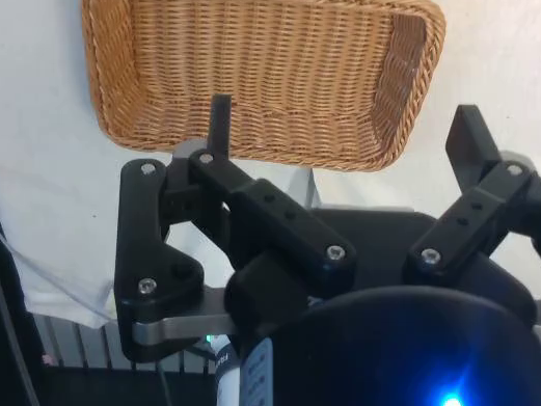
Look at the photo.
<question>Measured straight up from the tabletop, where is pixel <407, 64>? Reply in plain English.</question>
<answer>Measured up from the tabletop, pixel <407, 64> is at 3.7 cm.</answer>
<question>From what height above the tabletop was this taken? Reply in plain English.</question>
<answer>The camera is 52.6 cm above the tabletop.</answer>
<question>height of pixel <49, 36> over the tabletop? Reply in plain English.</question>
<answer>Measured up from the tabletop, pixel <49, 36> is at 0.0 cm.</answer>
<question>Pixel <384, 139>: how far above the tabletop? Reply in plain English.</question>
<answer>Relative to the tabletop, the height of pixel <384, 139> is 4.7 cm.</answer>
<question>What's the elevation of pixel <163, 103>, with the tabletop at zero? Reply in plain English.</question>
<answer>Measured up from the tabletop, pixel <163, 103> is at 1.8 cm.</answer>
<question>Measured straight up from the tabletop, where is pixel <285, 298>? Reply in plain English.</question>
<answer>Pixel <285, 298> is 44.7 cm above the tabletop.</answer>
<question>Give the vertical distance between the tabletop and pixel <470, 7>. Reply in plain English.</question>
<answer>Relative to the tabletop, the height of pixel <470, 7> is 0.0 cm.</answer>
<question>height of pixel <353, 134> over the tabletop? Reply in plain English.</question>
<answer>Measured up from the tabletop, pixel <353, 134> is at 2.9 cm.</answer>
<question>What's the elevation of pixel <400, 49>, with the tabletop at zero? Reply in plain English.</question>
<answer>Measured up from the tabletop, pixel <400, 49> is at 2.1 cm.</answer>
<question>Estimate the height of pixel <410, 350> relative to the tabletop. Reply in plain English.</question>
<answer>Pixel <410, 350> is 46.8 cm above the tabletop.</answer>
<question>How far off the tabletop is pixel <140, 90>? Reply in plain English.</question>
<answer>Relative to the tabletop, the height of pixel <140, 90> is 1.6 cm.</answer>
